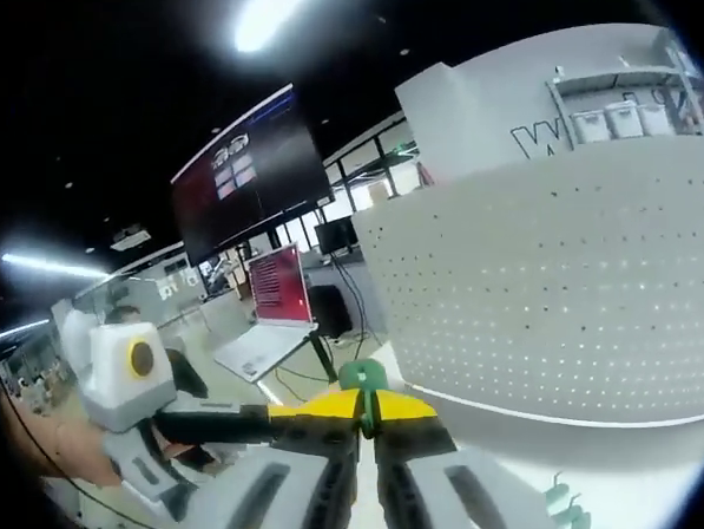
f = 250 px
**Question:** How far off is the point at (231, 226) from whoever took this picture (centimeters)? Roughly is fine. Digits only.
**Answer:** 68

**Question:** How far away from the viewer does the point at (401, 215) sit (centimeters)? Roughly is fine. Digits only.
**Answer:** 35

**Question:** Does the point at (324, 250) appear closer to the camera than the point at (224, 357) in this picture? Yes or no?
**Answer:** No

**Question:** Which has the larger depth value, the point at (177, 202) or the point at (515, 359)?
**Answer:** point at (177, 202)

